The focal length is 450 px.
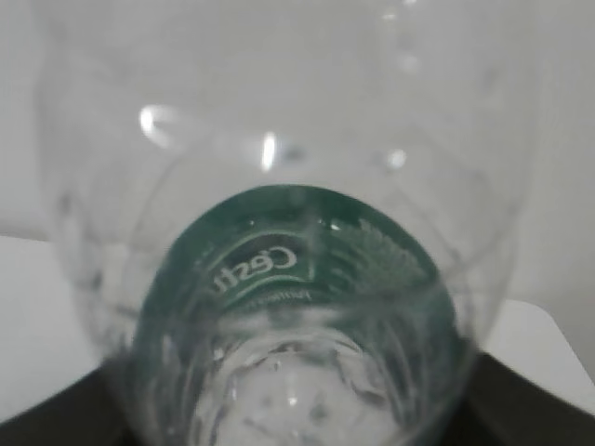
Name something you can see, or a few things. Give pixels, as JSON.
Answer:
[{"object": "bottle", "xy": [297, 307]}]

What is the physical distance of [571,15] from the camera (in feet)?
1.345

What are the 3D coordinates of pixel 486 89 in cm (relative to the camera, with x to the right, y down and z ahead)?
(17.8, -11.1, 43.7)

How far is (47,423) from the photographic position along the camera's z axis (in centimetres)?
6.4

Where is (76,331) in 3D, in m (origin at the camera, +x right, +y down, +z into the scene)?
(-0.216, 0.122, 0.446)

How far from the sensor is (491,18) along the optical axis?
16.14 inches

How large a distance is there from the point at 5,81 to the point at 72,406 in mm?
544

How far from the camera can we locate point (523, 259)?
0.526 metres

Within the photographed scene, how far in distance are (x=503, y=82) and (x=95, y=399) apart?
451 millimetres

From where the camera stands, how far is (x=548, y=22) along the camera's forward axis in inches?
16.32

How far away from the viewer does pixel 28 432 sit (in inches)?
2.41

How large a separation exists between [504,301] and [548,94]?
0.234m

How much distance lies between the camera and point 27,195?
56.9 centimetres

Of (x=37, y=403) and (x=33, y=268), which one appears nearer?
(x=37, y=403)

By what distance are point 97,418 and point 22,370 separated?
1.343 feet

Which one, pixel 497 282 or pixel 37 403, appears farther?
pixel 497 282

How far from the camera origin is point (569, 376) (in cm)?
42.0
